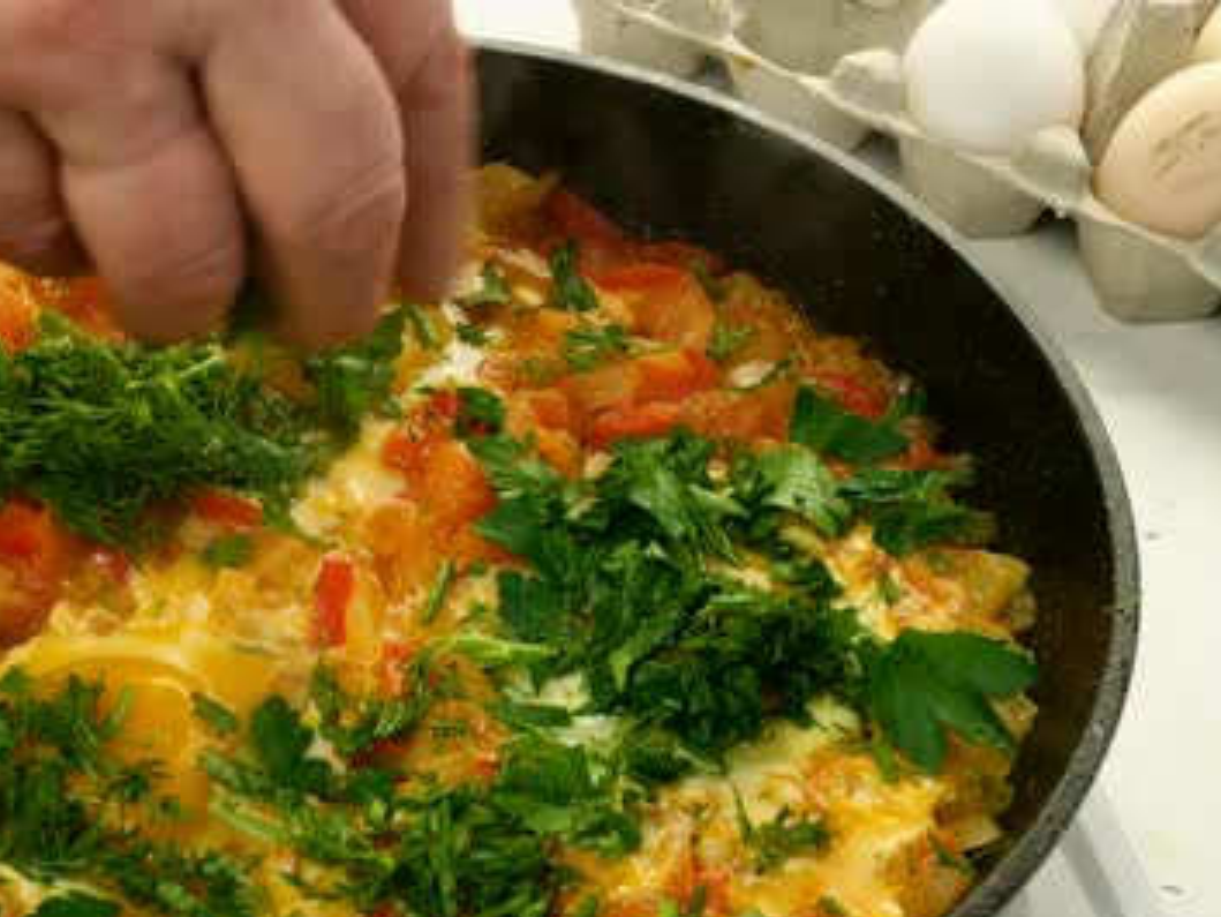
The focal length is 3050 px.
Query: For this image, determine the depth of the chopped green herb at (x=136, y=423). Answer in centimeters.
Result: 56.1
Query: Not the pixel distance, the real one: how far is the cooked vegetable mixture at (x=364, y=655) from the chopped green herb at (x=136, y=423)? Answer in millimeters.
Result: 61
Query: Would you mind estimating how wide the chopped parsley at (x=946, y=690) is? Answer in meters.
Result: 0.029
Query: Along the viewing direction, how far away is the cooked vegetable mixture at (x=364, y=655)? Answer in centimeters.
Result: 54.4
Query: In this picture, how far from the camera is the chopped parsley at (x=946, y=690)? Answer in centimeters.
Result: 52.6
